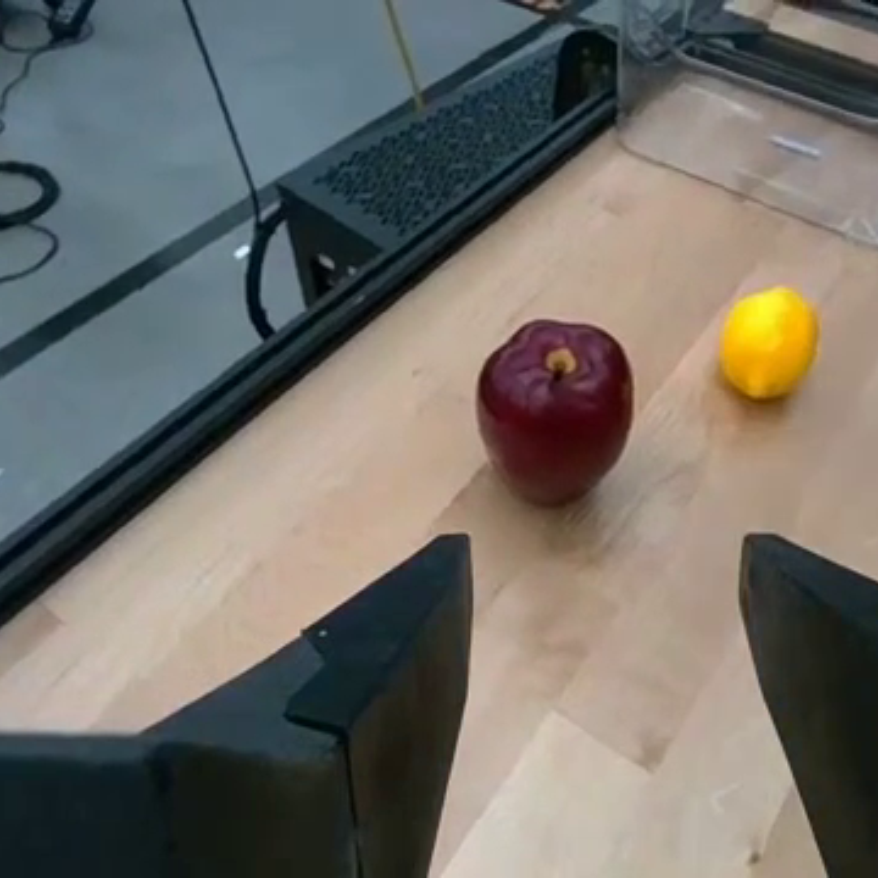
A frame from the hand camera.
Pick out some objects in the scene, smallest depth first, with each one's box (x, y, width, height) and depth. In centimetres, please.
- dark red apple: [476, 319, 158, 186], 32.6 cm
- yellow lemon: [719, 288, 100, 112], 40.8 cm
- black perforated metal box: [278, 44, 285, 261], 99.5 cm

